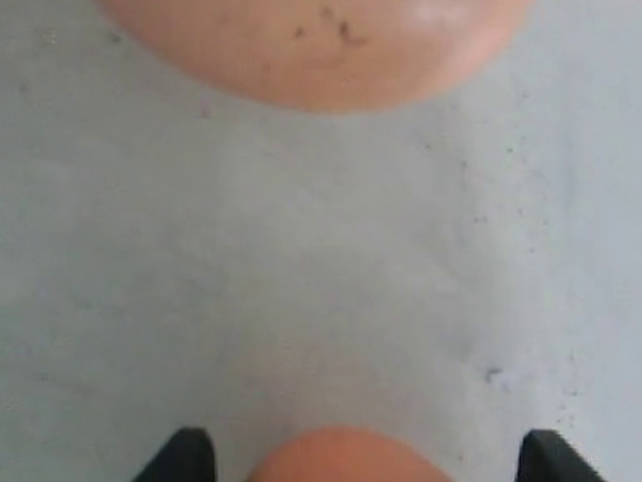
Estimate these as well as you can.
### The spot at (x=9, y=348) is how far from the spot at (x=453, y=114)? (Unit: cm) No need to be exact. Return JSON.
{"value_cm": 8}

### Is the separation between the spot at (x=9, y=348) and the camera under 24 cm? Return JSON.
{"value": true}

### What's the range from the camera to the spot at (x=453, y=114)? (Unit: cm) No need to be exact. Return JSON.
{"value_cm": 14}

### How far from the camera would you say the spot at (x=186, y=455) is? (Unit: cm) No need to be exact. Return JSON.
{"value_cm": 11}

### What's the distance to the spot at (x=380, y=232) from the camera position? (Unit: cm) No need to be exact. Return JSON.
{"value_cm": 14}

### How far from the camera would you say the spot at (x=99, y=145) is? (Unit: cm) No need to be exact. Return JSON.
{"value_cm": 13}

